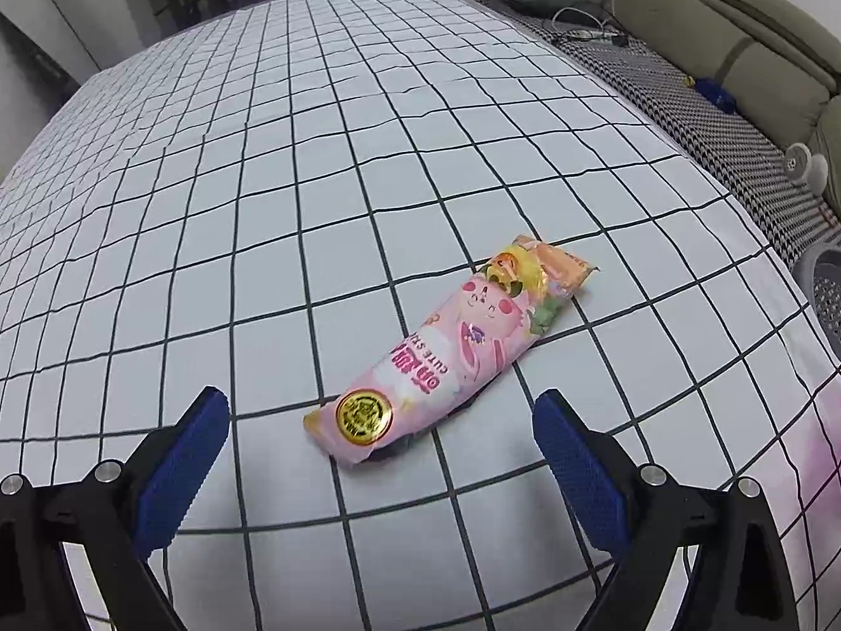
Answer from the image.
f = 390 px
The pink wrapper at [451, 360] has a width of 3.3 centimeters.
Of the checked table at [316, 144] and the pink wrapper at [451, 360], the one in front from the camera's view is the pink wrapper.
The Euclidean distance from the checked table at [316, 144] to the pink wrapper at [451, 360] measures 18.9 centimeters.
